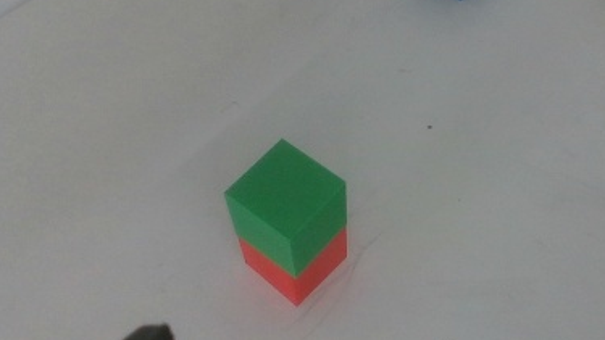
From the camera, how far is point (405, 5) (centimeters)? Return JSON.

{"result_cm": 65.4}

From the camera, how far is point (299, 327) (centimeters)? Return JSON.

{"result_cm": 49.2}

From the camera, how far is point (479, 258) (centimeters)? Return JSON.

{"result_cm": 50.4}

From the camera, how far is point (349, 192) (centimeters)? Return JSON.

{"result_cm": 54.8}

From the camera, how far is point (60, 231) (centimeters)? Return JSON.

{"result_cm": 56.1}

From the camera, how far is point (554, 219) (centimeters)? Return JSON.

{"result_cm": 51.3}

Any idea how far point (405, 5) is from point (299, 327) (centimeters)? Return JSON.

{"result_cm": 31.6}

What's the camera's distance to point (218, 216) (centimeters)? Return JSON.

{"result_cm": 55.0}

